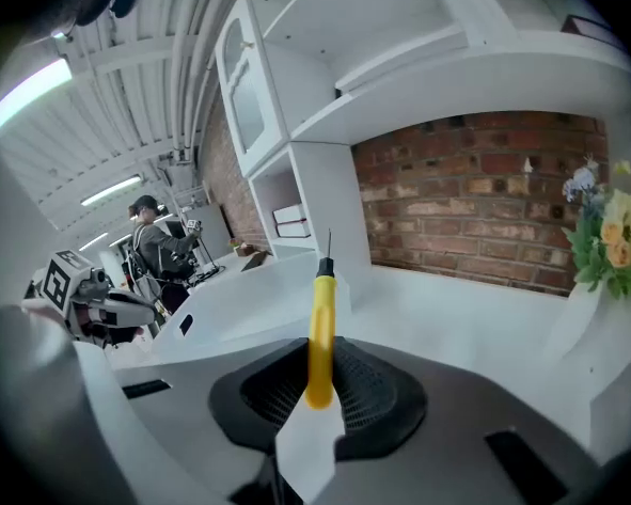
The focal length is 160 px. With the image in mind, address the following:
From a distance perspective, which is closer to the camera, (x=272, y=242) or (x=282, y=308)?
(x=282, y=308)

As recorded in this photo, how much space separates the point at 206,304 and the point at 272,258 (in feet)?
3.16

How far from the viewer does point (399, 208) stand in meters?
0.50

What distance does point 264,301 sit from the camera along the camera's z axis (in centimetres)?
43.7

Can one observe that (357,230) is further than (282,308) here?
Yes

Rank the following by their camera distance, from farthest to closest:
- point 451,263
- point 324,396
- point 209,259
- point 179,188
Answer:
point 179,188 > point 209,259 > point 451,263 > point 324,396

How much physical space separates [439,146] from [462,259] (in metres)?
0.34

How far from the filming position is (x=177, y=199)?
2.28 m

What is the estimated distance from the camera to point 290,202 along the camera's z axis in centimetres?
64.3

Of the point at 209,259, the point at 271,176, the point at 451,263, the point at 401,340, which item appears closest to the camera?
the point at 401,340

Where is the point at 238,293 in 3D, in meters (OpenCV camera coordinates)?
(-0.213, 0.111, 0.418)

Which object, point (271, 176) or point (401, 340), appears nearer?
point (401, 340)

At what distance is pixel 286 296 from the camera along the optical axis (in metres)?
0.45

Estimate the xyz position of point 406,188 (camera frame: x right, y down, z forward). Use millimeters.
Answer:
(284, -205, 452)

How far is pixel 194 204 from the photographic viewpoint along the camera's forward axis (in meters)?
2.06

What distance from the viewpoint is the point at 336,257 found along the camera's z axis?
45.1 centimetres

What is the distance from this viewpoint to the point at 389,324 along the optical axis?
40.6 centimetres

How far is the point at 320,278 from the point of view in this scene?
0.13m

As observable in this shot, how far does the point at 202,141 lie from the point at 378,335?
322.2 cm

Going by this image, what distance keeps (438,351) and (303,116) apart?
0.64m

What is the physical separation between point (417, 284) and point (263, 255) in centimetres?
125.3

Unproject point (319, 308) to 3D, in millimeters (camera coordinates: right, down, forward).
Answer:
(3, 42, 118)

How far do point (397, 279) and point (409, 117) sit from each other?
46.6 cm
